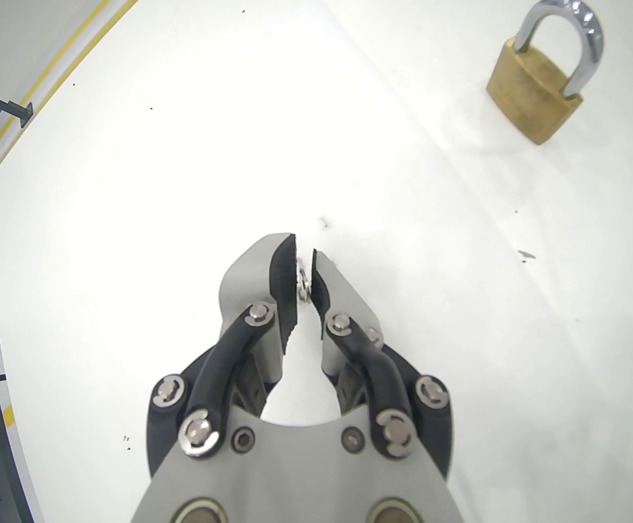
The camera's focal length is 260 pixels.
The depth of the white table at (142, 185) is 21.4 cm.
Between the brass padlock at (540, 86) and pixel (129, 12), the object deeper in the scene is pixel (129, 12).
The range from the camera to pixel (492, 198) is 13.7 cm.
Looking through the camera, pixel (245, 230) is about 17.8 cm away.
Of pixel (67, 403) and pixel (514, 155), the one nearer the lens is pixel (514, 155).
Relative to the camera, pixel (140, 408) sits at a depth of 18.5 cm.
